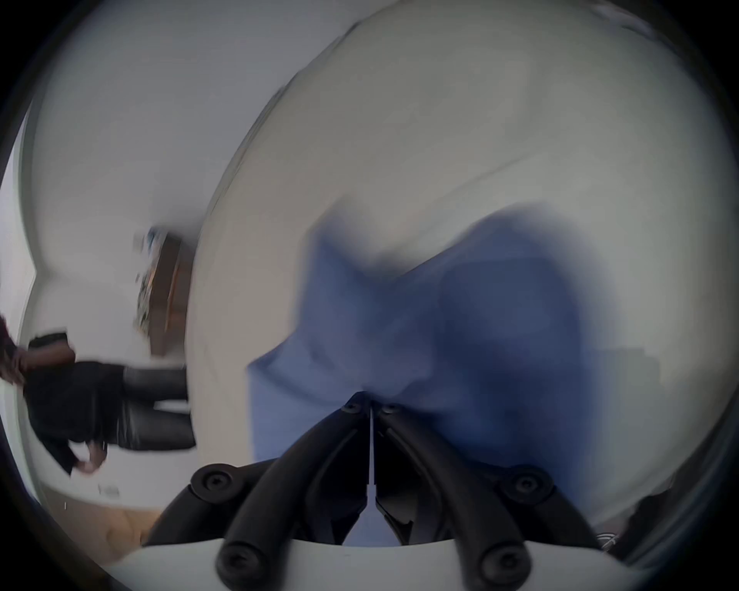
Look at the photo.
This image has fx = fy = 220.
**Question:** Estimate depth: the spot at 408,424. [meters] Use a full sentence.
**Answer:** Seen from the camera, the spot at 408,424 lies at a depth of 0.075 m.

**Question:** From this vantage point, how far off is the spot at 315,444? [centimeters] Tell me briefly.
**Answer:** The spot at 315,444 sits 6.2 cm from the camera.

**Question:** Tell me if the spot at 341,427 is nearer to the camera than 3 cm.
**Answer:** No.

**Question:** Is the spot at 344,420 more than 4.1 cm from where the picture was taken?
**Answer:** Yes.

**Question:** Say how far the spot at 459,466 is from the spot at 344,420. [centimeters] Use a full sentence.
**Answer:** The actual distance between the spot at 459,466 and the spot at 344,420 is close to 4.7 cm.

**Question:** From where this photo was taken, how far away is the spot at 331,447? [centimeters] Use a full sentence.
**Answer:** The spot at 331,447 has a depth from the camera of 6.3 cm.

